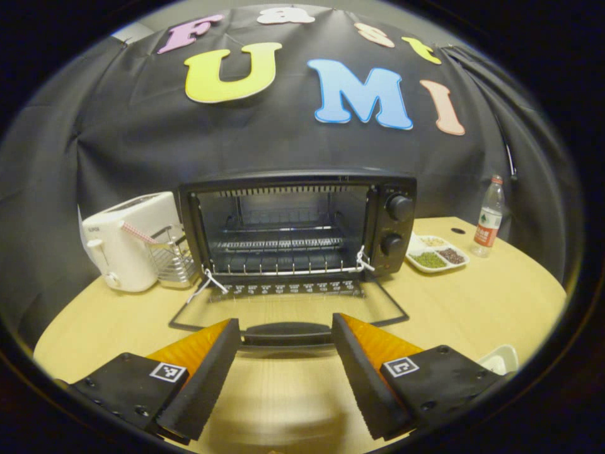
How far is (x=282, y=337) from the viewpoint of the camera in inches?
7.70

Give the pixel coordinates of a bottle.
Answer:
(488,217)

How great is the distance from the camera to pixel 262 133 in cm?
52.3

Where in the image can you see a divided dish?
(436, 258)

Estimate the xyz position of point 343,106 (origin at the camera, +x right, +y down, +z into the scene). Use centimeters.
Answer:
(14.3, -42.9, 52.5)

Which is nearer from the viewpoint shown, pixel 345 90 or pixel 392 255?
pixel 392 255

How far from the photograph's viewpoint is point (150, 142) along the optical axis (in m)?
0.452

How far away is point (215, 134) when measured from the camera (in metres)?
0.496

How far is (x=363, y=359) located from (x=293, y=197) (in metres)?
0.475

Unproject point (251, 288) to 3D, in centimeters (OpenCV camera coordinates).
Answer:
(-8.9, 12.3, 33.2)

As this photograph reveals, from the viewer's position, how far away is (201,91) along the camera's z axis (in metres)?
0.427

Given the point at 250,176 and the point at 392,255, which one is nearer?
the point at 250,176

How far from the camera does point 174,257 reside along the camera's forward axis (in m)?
0.306

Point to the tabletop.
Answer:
(480, 296)

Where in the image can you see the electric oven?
(297, 221)

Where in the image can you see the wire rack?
(285,249)

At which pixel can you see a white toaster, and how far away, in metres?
(127, 239), 0.249 metres

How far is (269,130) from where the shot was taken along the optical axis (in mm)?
522

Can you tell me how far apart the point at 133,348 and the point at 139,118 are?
0.733 meters

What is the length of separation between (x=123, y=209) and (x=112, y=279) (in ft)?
0.557

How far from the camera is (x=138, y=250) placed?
0.273m

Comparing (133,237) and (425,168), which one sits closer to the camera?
(133,237)

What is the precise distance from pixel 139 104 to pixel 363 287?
0.896 m
